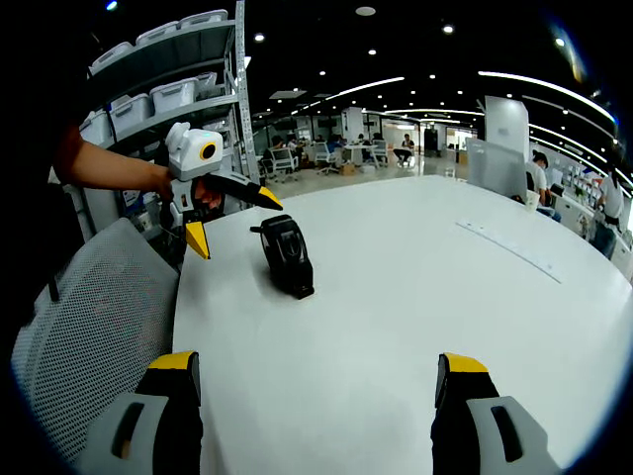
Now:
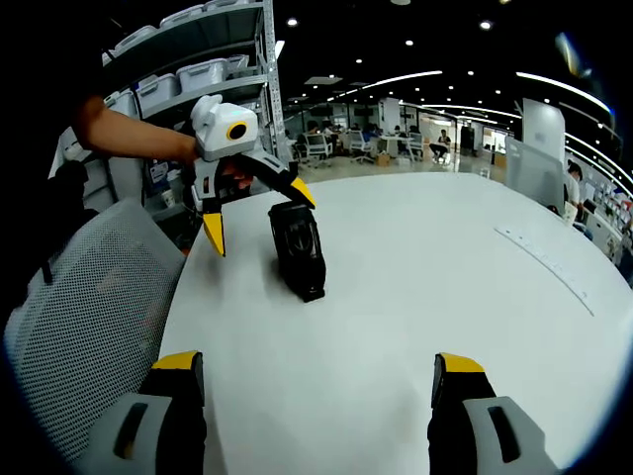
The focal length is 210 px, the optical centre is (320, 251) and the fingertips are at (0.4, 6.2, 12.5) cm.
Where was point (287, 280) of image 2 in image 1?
[279, 285]
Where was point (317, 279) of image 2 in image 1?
[307, 280]
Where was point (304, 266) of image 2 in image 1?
[294, 270]
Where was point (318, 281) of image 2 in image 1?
[308, 281]
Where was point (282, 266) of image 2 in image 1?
[273, 273]
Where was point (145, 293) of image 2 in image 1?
[144, 309]
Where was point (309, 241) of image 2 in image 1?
[298, 248]
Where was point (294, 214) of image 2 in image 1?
[283, 226]
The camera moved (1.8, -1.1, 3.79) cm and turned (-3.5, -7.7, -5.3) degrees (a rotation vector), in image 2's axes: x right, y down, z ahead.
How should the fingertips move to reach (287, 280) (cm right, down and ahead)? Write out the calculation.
Same point in image 1: (279, 285)
Lens distortion: small
Corrected for the turn = (279, 285) rotated by (3.5, 7.7, 5.3) degrees = (306, 269)
Shift in x = 306 − 287 = 19 px
Pixels from centre = 306 − 320 = -14 px
Depth = (focal length × move right − pixels from centre × move ahead) ÷ shift = (210 × 1.8 − (-14) × 3.79) ÷ 19 = (378 − (-53.06)) ÷ 19 = 431.06 ÷ 19 = 22.7 cm
Right of the camera = (x − centre x) × depth ÷ focal length = (287 − 320) × 22.7 ÷ 210 = -3.6 cm
Down from the camera = (y − centre y) × depth ÷ focal length = (280 − 251) × 22.7 ÷ 210 = 3.1 cm
From the fingertips = (right, down, depth) − fingertips = (-3.6, 3.1, 22.7) − (0.4, 6.2, 12.5) = (-4.0, -3.1, 10.2) cm
Between the fingers? no
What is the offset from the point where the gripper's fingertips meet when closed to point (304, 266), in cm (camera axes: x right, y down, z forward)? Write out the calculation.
Same point in image 1: (294, 270)
Lens distortion: small
Corrected for the turn = (294, 270) rotated by (3.5, 7.7, 5.3) degrees = (321, 256)
Shift in x = 321 − 304 = 17 px
Pixels from centre = 321 − 320 = 1 px
Depth = (focal length × move right − pixels from centre × move ahead) ÷ shift = (210 × 1.8 − 1 × 3.79) ÷ 17 = (378 − 3.79) ÷ 17 = 374.21 ÷ 17 = 22.0 cm
Right of the camera = (x − centre x) × depth ÷ focal length = (304 − 320) × 22.0 ÷ 210 = -1.7 cm
Down from the camera = (y − centre y) × depth ÷ focal length = (266 − 251) × 22.0 ÷ 210 = 1.6 cm
From the fingertips = (right, down, depth) − fingertips = (-1.7, 1.6, 22.0) − (0.4, 6.2, 12.5) = (-2.1, -4.6, 9.5) cm
Between the fingers? no
